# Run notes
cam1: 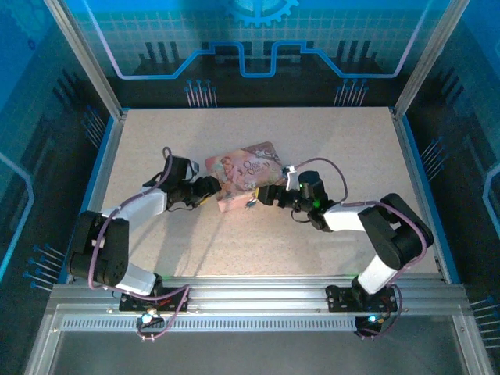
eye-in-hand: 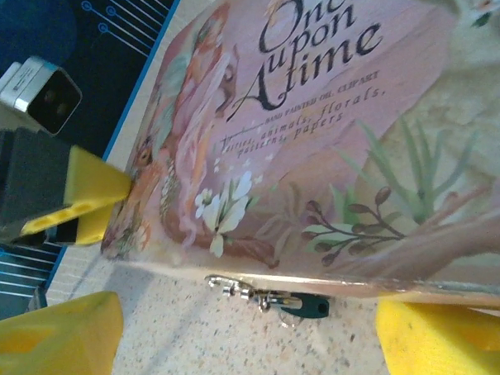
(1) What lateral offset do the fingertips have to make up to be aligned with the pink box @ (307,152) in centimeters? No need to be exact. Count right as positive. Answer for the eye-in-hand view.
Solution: 2
